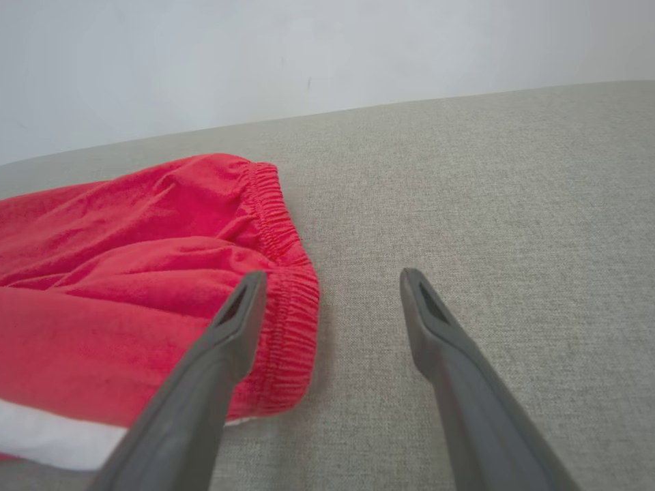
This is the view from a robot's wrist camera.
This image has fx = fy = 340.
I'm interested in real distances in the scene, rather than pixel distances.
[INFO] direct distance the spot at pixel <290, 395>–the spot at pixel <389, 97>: 55.1 centimetres.
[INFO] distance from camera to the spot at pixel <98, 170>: 36.2 centimetres.
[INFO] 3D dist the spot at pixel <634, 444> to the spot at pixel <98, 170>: 45.5 centimetres.
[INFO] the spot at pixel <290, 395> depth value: 12.6 centimetres.
